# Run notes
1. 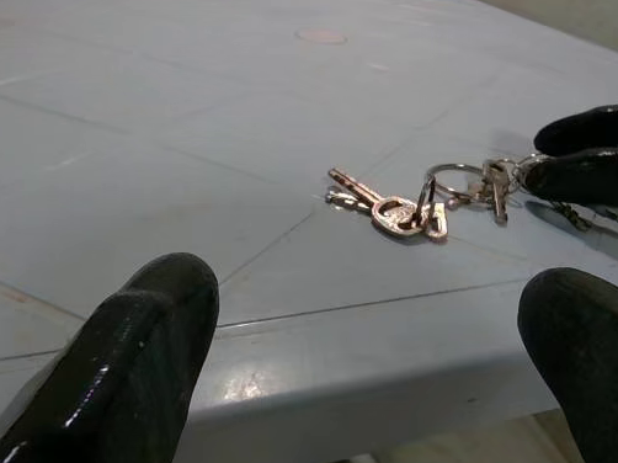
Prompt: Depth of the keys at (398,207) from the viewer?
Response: Around 225 millimeters.

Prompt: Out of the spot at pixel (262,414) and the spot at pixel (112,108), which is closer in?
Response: The spot at pixel (262,414).

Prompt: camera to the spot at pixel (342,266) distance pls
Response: The spot at pixel (342,266) sits about 191 millimeters away.

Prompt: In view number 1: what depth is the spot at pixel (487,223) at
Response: The spot at pixel (487,223) sits about 227 millimeters away.

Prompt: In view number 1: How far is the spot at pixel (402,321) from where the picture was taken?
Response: 169 millimeters from the camera.

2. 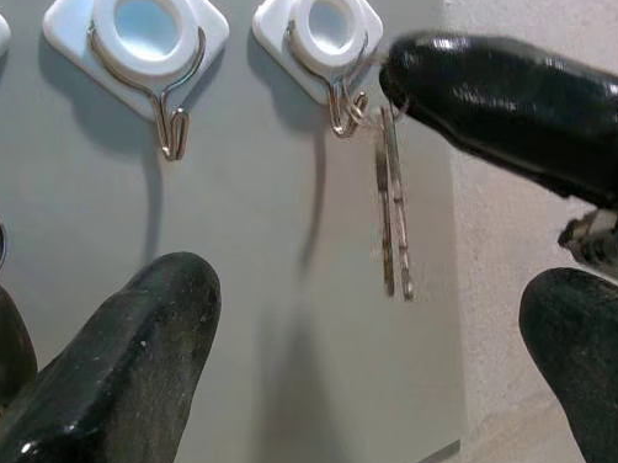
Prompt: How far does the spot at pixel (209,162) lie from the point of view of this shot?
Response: Around 167 millimeters.

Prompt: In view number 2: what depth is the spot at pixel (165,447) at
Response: I'd say 78 millimeters.

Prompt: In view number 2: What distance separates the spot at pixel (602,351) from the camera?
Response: 73 millimeters.

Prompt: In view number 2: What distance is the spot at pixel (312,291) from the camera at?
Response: That's 192 millimeters.

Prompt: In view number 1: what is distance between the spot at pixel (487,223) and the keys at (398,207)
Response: Best guess: 43 millimeters.

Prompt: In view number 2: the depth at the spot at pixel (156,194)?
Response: The spot at pixel (156,194) sits about 159 millimeters away.

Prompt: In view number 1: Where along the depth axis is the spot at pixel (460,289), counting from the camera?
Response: 187 millimeters, roughly.

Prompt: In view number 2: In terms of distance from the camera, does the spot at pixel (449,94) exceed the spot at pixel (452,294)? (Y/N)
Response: N.

